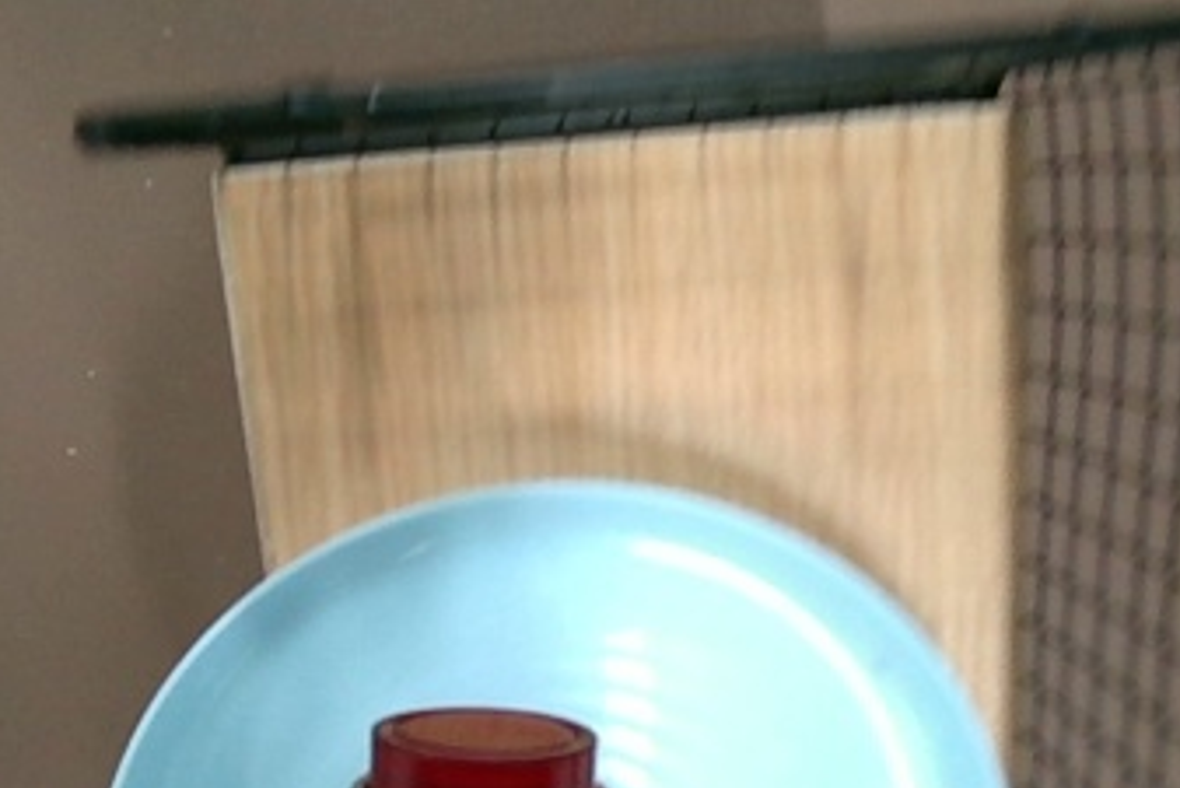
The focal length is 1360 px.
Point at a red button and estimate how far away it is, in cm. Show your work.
Location: (446, 765)
Edge pixels: (372, 765), (593, 765)
Span in the image = 593 - 372 = 221 px
Real span ≈ 2.2 cm
Depth = focal length × real span / span in the image = 1360 × 2.2 / 221 = 13.5 cm
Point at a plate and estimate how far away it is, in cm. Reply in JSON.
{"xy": [796, 751], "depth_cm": 28.5}
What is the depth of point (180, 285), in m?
0.406
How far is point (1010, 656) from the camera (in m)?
0.284
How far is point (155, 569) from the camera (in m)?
0.429
